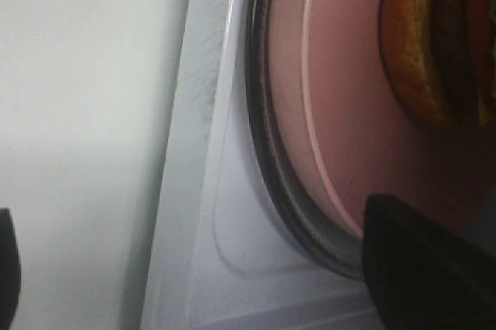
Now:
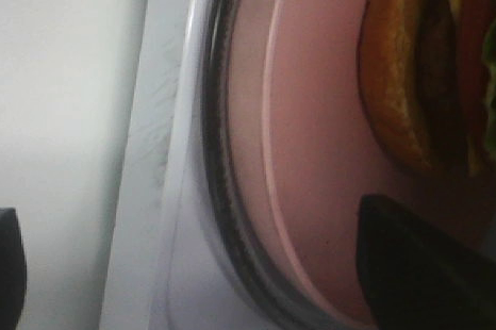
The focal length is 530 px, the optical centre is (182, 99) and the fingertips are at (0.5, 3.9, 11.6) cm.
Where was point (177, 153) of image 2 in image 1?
[222, 95]
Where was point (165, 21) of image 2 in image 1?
out of view
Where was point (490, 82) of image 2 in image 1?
out of view
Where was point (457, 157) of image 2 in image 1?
[467, 109]
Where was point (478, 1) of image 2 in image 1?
out of view
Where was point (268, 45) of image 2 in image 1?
out of view
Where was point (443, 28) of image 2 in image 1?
out of view
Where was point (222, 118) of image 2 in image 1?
[263, 64]
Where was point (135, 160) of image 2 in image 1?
[184, 103]
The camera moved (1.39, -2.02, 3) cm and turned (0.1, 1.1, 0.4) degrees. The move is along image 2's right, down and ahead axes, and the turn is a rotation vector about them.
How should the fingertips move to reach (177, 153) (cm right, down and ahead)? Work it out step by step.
Same point in image 1: (222, 95)
Lens distortion: small
Without the rotation = (222, 95) rotated by (-0.1, -1.1, -0.4) degrees = (212, 96)
Disparity in y = 96 - 153 = -57 px
Pixels from centre = 96 - 99 = -3 px
Depth = (focal length * move down - pixels from centre * move ahead) / disparity = (530 * (-2.02) - (-3) * 3) / (-57) = (-1070.6 - (-9)) / (-57) = -1061.6 / (-57) = 18.6 cm
Right of the camera = (x - centre x) * depth / focal length = (177 - 182) * 18.6 / 530 = -0.2 cm
Down from the camera = (y - centre y) * depth / focal length = (153 - 99) * 18.6 / 530 = 1.9 cm
From the fingertips = (right, down, depth) - fingertips = (-0.2, 1.9, 18.6) - (0.5, 3.9, 11.6) = (-0.7, -2.0, 7.0) cm
Would closing now pinch that exact spot? no
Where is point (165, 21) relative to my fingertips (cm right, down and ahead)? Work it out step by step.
Same point in image 1: out of view, so can't triangulate
Depth ≈ 19.7 cm
Right of the camera = (x - centre x) * depth / focal length = (165 - 182) * 19.7 / 530 = -0.6 cm
Down from the camera = (y - centre y) * depth / focal length = (21 - 99) * 19.7 / 530 = -2.9 cm
From the fingertips = (right, down, depth) - fingertips = (-0.6, -2.9, 19.7) - (0.5, 3.9, 11.6) = (-1.1, -6.8, 8.1) cm
Would closing now pinch that exact spot? no
